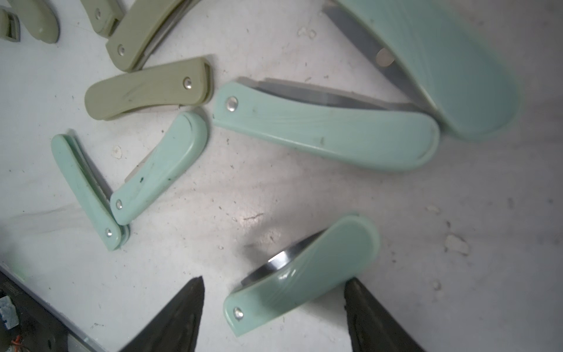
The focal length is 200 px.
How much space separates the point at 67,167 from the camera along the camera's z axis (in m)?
0.153

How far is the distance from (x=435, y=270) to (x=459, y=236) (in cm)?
1.6

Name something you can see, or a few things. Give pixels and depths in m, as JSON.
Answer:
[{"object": "marble table", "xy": [304, 198], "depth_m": 0.097}]

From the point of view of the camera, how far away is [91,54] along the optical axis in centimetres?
14.0

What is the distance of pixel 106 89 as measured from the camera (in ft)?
0.409

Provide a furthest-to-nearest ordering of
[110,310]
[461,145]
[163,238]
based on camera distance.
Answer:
1. [110,310]
2. [163,238]
3. [461,145]

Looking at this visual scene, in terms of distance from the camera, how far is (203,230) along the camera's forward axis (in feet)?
0.405

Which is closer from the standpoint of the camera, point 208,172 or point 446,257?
point 446,257

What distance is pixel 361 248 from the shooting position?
8.4cm

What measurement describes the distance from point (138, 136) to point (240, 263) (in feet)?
0.345

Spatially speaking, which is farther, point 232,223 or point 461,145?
point 232,223

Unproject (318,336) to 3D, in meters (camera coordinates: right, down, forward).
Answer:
(0.023, 0.079, 0.103)

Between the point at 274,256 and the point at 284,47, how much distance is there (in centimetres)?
9.8

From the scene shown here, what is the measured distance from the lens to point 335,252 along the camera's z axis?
8.8cm

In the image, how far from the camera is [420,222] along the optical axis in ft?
0.264

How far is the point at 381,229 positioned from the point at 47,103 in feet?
0.876

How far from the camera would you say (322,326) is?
0.335 feet

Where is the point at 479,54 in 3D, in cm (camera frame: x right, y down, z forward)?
(7.0, -3.9, 6.7)
